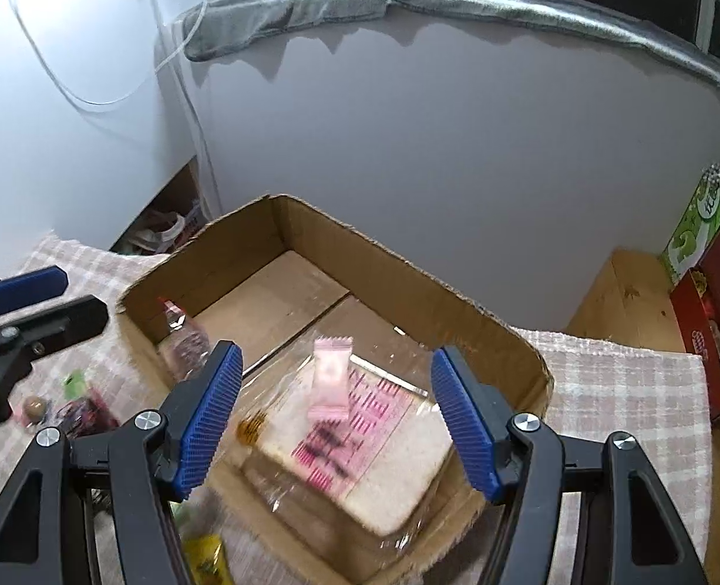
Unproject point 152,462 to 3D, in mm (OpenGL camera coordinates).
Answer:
(-43, -38, -62)

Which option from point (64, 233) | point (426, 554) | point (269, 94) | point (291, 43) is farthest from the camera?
point (269, 94)

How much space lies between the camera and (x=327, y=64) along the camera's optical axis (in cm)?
52.3

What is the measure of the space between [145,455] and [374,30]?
1.978 feet

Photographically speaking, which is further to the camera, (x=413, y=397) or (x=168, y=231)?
(x=168, y=231)

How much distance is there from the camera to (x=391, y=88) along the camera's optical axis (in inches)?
21.11

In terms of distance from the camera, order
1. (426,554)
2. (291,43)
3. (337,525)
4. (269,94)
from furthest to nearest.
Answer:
(269,94) → (291,43) → (337,525) → (426,554)

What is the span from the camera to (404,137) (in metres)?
0.601

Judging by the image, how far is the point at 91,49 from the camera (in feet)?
1.203

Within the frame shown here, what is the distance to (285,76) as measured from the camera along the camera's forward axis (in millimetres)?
553

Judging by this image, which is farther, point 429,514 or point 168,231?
point 168,231

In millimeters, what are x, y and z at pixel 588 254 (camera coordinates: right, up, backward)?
(511, 71, -690)

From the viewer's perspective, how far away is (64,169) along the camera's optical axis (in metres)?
0.406

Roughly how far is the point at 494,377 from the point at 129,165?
26.63 inches

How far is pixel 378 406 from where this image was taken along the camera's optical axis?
0.642 ft

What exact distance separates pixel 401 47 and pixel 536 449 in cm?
58.5

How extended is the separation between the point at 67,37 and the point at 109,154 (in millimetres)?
235

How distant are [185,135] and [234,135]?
0.403 ft

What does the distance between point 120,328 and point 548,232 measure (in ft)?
2.438

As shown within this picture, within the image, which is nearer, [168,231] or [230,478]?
[230,478]

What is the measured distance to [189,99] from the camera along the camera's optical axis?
62.1 centimetres

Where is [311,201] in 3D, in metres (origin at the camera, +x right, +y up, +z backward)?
(-0.105, 0.198, -0.768)

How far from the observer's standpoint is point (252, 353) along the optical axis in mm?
264
